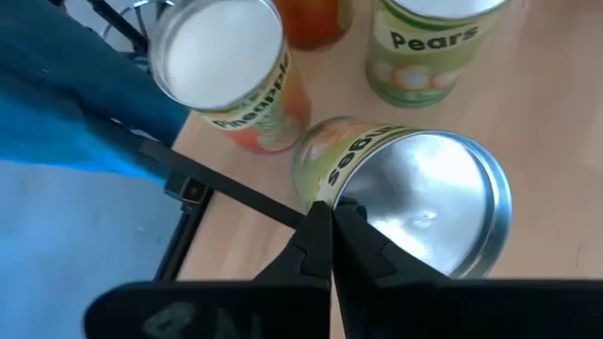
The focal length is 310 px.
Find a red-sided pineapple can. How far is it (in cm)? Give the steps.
Pixel: (222, 67)
Opposite edges: (172, 97), (291, 55)
Size in the image = sqrt((291 - 172)^2 + (97 - 55)^2) = 126 px
True size: about 6.3 cm
Distance = focal length * true size / size in the image = 310 * 6.3 / 126 = 15.5 cm
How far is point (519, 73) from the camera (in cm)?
35.2
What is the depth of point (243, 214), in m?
0.38
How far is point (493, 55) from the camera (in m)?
0.36
